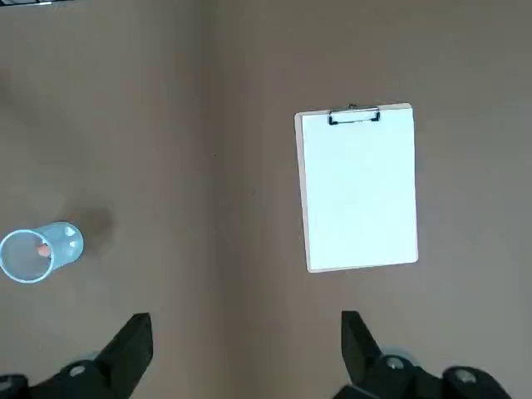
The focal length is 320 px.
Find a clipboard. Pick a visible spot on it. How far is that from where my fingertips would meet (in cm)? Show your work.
Where the fingertips would meet: at (249, 313), depth ≈ 15.6 cm
Clipboard: at (355, 150), depth ≈ 60.2 cm
Forward = object depth - fingertip depth = 60.2 - 15.6 = 44.6 cm
Right of the fingertips ≈ 17.4 cm
Down from the fingertips ≈ -15.0 cm
Distance = √(forward² + right² + down²) = √(44.6² + 17.4² + (-15.0)²) = 50.2 cm
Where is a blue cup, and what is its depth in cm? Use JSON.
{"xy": [25, 262], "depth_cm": 55.1}
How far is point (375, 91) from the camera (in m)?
0.595
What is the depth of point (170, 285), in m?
0.628
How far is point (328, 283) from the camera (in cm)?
63.4
